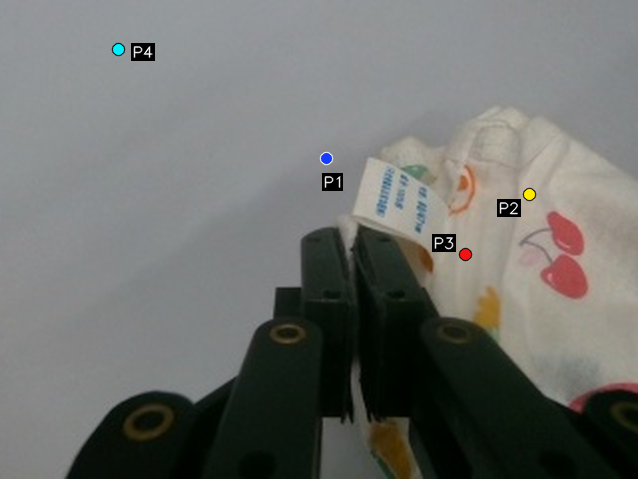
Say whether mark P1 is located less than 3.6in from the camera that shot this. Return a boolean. False
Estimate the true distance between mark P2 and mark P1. 3.4in.
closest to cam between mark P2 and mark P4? Mark P2.
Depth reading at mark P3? 4.6in.
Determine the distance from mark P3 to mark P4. 7.5in.
